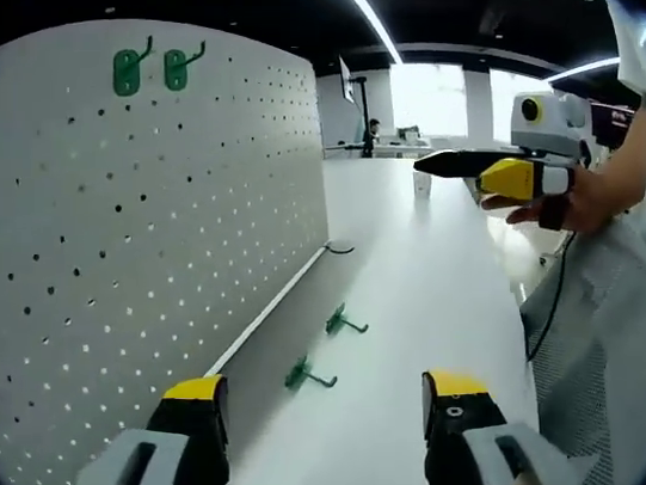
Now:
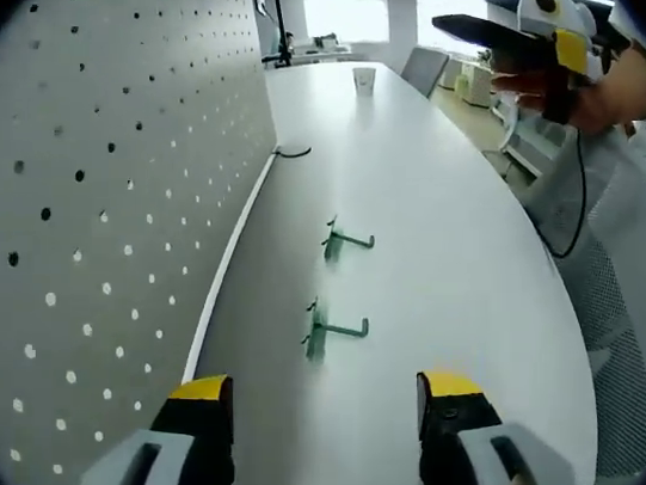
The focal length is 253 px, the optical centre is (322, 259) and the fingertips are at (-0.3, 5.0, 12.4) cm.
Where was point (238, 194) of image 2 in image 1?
[275, 280]
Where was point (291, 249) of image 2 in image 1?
[303, 323]
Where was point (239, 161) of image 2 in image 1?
[287, 249]
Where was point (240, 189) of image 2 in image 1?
[279, 276]
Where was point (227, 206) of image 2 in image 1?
[261, 290]
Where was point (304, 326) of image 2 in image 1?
[293, 371]
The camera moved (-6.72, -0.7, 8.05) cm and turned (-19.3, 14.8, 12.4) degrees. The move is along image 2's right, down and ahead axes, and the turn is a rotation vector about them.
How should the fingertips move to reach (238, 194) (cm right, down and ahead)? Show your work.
Match in image 1: (275, 280)
Lens distortion: too large to triangulate
Depth by eye: about 25.7 cm
Right of the camera: about -9.2 cm
Down from the camera: about -7.0 cm
Offset = (right, down, depth) - fingertips = (-9.2, -7.0, 25.7) - (-0.3, 5.0, 12.4) = (-8.9, -12.0, 13.3) cm
Between the fingers? no
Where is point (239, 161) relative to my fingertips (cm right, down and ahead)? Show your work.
Match in image 1: (287, 249)
Lens distortion: too large to triangulate
Depth by eye: about 25.2 cm
Right of the camera: about -9.1 cm
Down from the camera: about -10.6 cm
Offset = (right, down, depth) - fingertips = (-9.1, -10.6, 25.2) - (-0.3, 5.0, 12.4) = (-8.8, -15.6, 12.8) cm
Between the fingers? no
